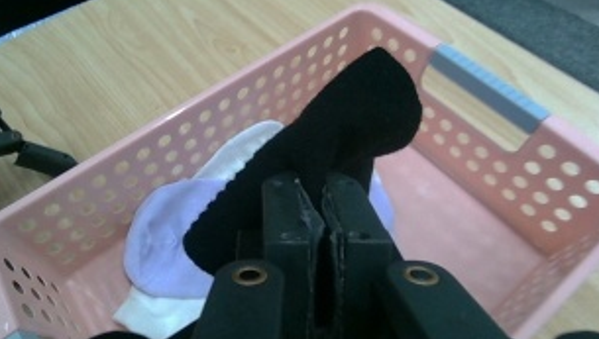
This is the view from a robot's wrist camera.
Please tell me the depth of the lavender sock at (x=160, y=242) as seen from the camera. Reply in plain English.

Seen from the camera, the lavender sock at (x=160, y=242) lies at a depth of 28.1 centimeters.

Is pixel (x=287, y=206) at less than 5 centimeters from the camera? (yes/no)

No.

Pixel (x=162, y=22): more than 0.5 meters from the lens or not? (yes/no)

No.

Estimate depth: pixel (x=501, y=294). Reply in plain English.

The estimated depth of pixel (x=501, y=294) from the camera is 27.7 centimeters.

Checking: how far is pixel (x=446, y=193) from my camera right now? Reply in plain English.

In this image, the depth of pixel (x=446, y=193) is roughly 31.8 centimeters.

